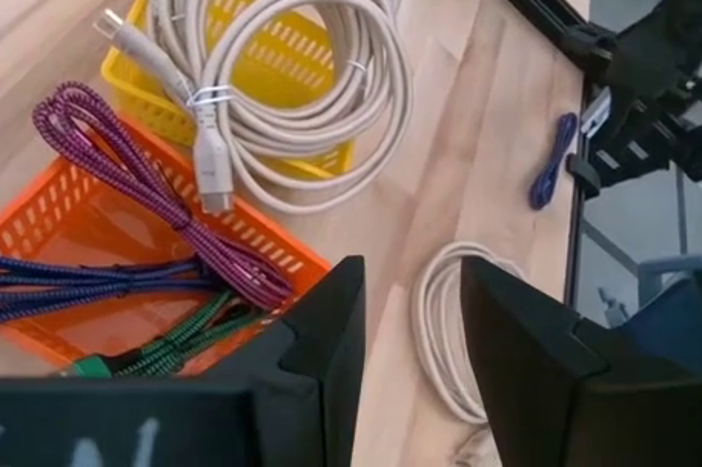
(1) to get to the yellow basket located at <283, 68>, which way does the gripper go and how far on each axis
[mm]
Solution: 78 mm to the left, 18 mm up and 292 mm forward.
(2) In the direction the gripper is pointing, how far off is the orange basket located at <71, 223>, in mm?
Solution: 155 mm.
(3) State the lateral offset of the orange basket located at <71, 223> with respect to the gripper tips. [mm]
Solution: 177 mm to the left.
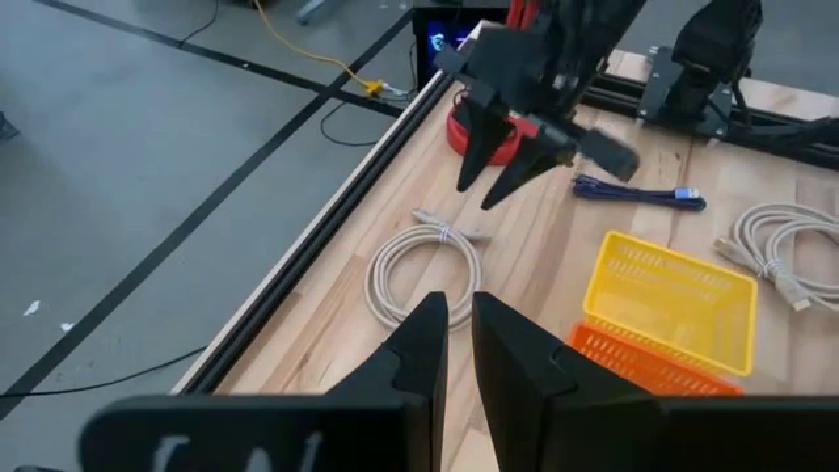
(4) to get to the orange basket located at <660, 374>, which way does the gripper go and how far on each axis
[mm]
Solution: 215 mm to the right, 201 mm down and 238 mm forward.
